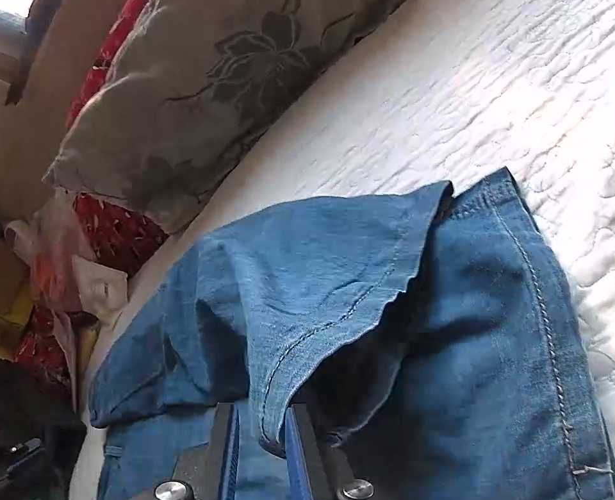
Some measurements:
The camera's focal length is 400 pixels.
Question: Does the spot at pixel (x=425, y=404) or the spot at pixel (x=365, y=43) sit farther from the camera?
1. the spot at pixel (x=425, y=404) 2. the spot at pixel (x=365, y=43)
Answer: 2

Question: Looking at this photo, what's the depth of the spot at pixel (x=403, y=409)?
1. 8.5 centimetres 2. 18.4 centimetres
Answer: 2

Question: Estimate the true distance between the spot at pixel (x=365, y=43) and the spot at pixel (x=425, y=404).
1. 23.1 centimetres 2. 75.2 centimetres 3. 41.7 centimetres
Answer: 3

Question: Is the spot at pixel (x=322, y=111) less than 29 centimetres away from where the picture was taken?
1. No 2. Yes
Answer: 1

